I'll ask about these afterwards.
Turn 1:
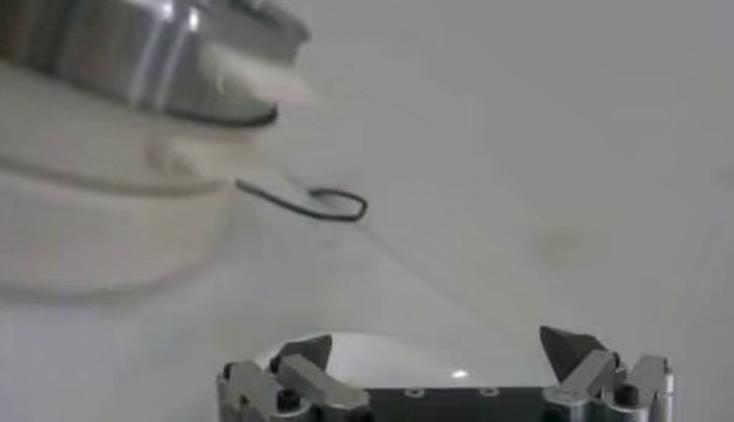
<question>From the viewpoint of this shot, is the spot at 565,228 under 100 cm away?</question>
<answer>yes</answer>
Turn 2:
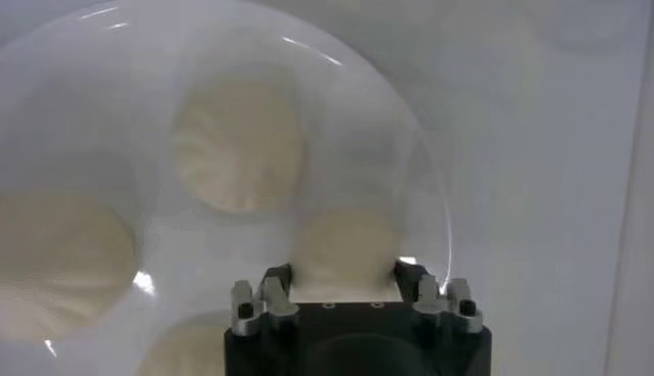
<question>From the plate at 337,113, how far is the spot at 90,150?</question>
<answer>15.3 cm</answer>
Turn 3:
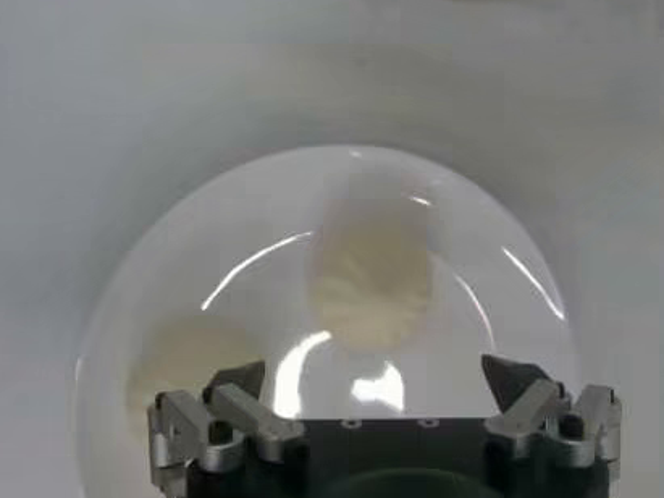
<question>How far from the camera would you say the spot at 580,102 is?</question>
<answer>38.1 cm</answer>
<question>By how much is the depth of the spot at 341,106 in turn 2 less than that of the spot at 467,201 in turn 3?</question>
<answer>10.7 cm</answer>
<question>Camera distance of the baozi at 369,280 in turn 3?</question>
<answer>34.3 cm</answer>
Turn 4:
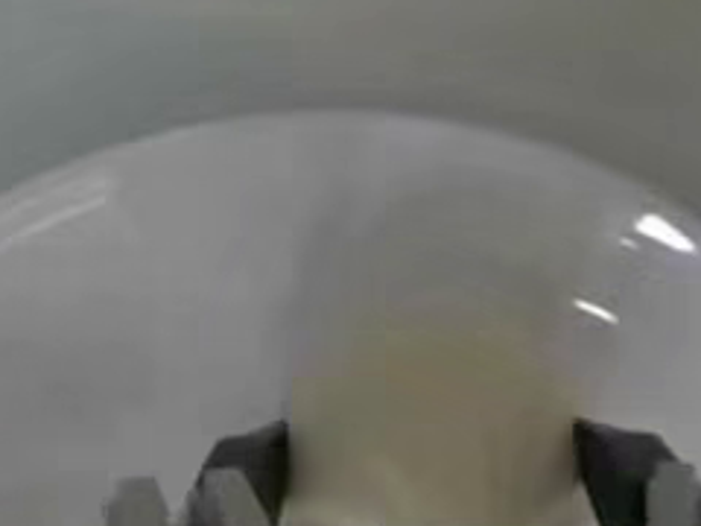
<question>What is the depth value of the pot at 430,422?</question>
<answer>24.2 cm</answer>
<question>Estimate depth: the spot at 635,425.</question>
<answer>25.1 cm</answer>
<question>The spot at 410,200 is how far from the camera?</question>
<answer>22.8 cm</answer>
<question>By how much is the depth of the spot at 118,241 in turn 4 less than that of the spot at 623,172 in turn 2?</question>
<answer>10.6 cm</answer>
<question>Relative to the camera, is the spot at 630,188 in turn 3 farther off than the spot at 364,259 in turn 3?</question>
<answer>yes</answer>
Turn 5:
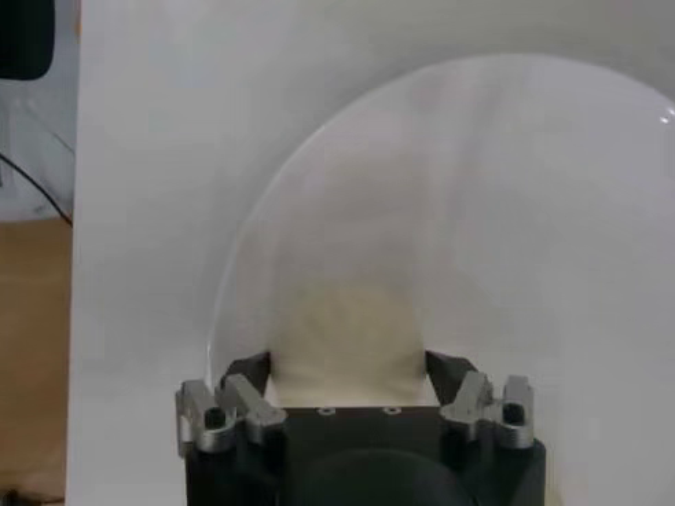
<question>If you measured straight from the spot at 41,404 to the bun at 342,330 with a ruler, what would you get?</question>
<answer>105.7 cm</answer>
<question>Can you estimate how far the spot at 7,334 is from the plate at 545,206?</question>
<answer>114.7 cm</answer>
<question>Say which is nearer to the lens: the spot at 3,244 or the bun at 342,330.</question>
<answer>the bun at 342,330</answer>
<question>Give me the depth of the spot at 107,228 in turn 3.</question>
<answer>32.3 cm</answer>
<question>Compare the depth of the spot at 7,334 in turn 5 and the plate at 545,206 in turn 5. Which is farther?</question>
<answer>the spot at 7,334 in turn 5</answer>
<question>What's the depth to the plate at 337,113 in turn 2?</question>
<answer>23.3 cm</answer>
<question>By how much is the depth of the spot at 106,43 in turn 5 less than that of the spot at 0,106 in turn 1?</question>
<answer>12.8 cm</answer>
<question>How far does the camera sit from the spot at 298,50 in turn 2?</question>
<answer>21.7 cm</answer>
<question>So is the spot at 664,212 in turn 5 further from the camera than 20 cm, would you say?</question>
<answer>yes</answer>
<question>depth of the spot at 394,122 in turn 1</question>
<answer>63.2 cm</answer>
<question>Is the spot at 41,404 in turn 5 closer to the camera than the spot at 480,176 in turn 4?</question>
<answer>no</answer>
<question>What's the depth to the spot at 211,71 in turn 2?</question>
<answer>20.8 cm</answer>
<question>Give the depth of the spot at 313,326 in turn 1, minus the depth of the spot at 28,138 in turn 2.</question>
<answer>27.9 cm</answer>
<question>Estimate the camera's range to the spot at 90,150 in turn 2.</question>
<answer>19.7 cm</answer>
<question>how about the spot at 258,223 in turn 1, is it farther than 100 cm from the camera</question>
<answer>no</answer>
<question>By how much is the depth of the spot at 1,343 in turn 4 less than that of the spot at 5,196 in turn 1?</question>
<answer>11.7 cm</answer>
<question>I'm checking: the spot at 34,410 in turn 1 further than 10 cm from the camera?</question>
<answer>yes</answer>
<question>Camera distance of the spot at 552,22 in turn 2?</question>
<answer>29.5 cm</answer>
